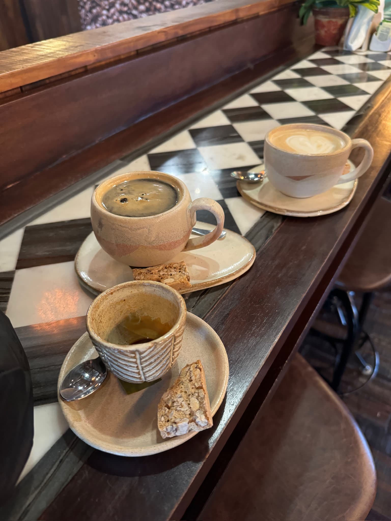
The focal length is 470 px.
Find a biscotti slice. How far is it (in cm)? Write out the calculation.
Location: (185, 404)
Edges: (172, 437), (200, 360)
Apparent size = √((200 − 172)² + (437 − 360)²) = 82 px
True size ≈ 5.9 cm
Distance from the camera = focal length × true size ÷ apparent size = 470 × 5.9 ÷ 82 = 33.8 cm
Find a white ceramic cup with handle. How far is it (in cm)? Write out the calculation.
Location: (310, 158)
Edges: (265, 159), (372, 156)
Apparent size = √((372 − 265)² + (159 − 156)²) = 107 px
True size ≈ 12.2 cm
Distance from the camera = focal length × true size ÷ apparent size = 470 × 12.2 ÷ 107 = 53.6 cm
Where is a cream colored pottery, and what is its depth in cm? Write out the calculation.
Location: (196, 262)
Edges: (76, 269), (254, 258)
Apparent size = √((254 − 76)² + (269 − 258)²) = 178 px
True size ≈ 17.8 cm
Distance from the camera = focal length × true size ÷ apparent size = 470 × 17.8 ÷ 178 = 47.0 cm
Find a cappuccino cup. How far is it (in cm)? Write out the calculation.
Location: (153, 226)
Edges: (91, 217), (223, 221)
Apparent size = √((223 − 91)² + (221 − 217)²) = 132 px
True size ≈ 12.1 cm
Distance from the camera = focal length × true size ÷ apparent size = 470 × 12.1 ÷ 132 = 43.1 cm
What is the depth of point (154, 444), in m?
0.332
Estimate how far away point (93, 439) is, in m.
0.332
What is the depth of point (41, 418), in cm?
36.1
